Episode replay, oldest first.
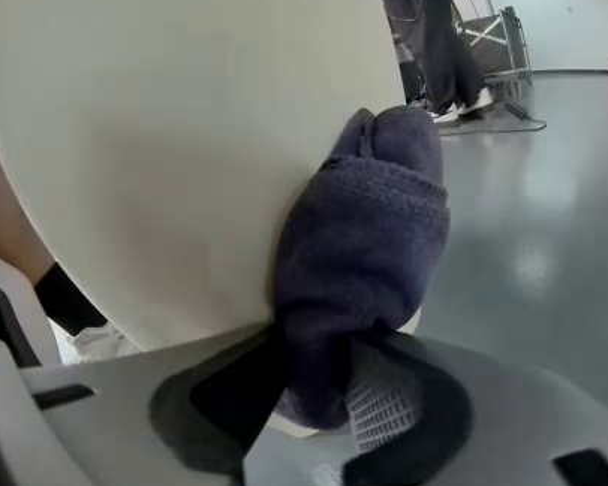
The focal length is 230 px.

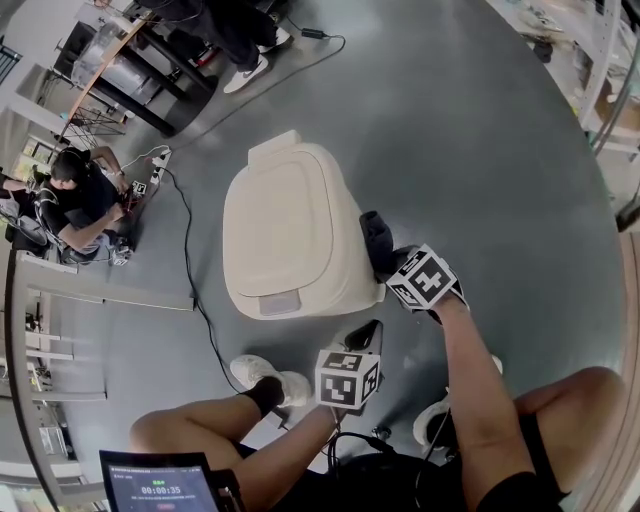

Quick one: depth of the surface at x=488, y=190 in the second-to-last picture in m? 0.421 m
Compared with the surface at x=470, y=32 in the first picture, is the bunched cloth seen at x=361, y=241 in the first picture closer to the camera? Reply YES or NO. YES
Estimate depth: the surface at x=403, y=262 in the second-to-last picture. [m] 0.092 m
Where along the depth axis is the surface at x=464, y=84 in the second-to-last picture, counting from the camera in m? 0.806 m
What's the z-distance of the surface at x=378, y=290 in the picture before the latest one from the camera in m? 0.093 m
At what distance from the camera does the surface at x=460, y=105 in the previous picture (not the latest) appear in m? 0.878 m
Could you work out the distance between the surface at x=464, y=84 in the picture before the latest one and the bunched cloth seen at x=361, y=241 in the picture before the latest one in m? 1.311 m
